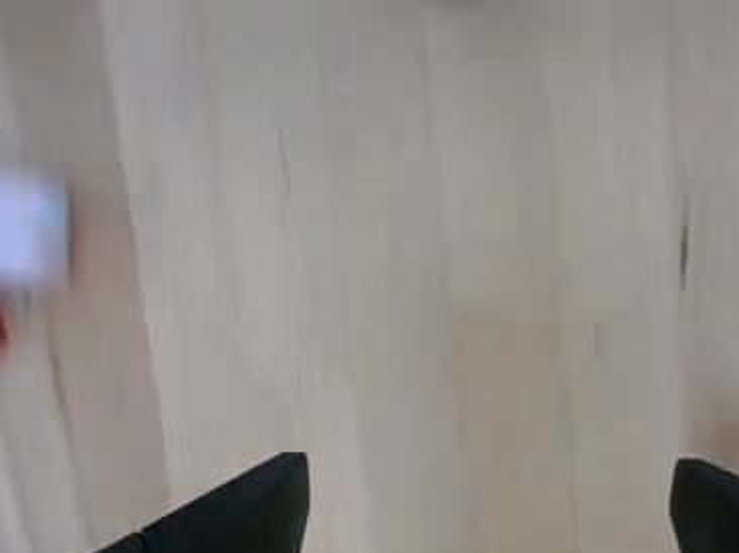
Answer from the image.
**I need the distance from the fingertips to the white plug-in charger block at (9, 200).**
~0.262 m

